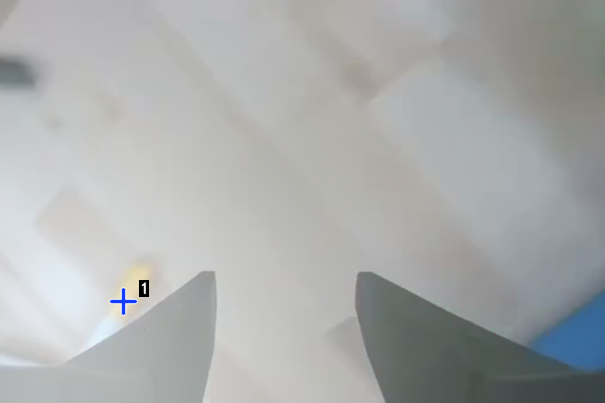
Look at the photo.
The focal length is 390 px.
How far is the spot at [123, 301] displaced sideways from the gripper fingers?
left 8.0 centimeters
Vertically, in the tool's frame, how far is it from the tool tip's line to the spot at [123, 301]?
down 6.3 centimeters
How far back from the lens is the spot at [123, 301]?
21.4 centimeters
